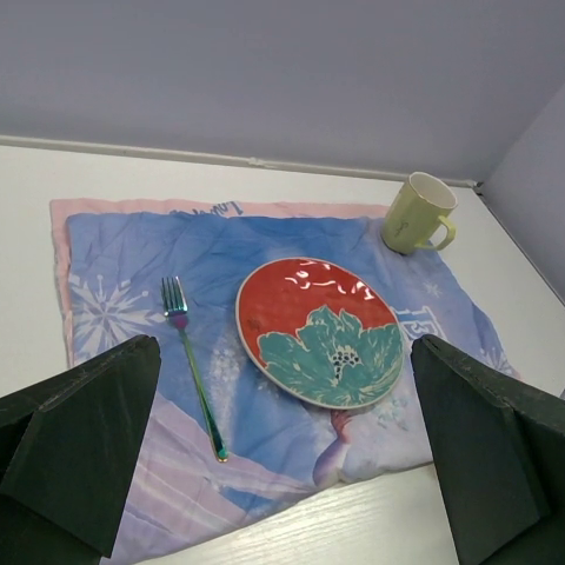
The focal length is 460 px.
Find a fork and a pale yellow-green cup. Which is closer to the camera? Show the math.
Fork: at (175, 306), depth ~ 51.0 cm
Pale yellow-green cup: at (421, 206), depth ~ 66.1 cm
Depths: 51.0 < 66.1
Closer to the camera: fork
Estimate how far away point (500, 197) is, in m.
1.000
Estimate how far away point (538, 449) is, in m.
0.071
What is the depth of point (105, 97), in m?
0.613
